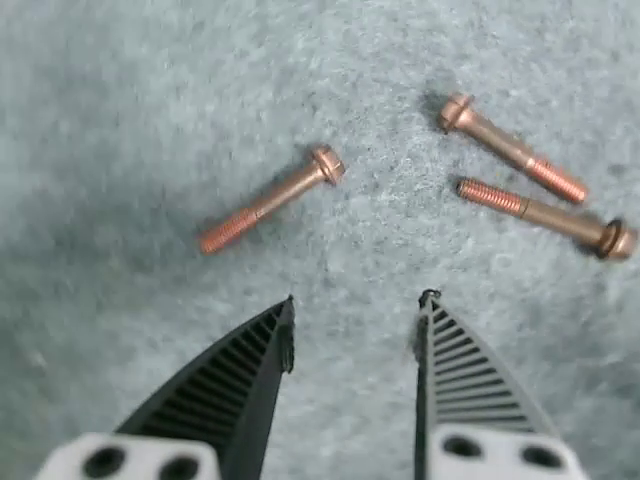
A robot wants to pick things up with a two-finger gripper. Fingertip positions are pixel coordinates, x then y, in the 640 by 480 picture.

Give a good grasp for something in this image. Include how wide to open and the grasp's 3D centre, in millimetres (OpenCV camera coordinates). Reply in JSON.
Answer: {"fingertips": [[429, 178], [492, 69]], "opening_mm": 61, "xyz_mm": [66, -54, 210]}

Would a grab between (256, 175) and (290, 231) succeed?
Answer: Yes

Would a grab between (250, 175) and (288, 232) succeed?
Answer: Yes

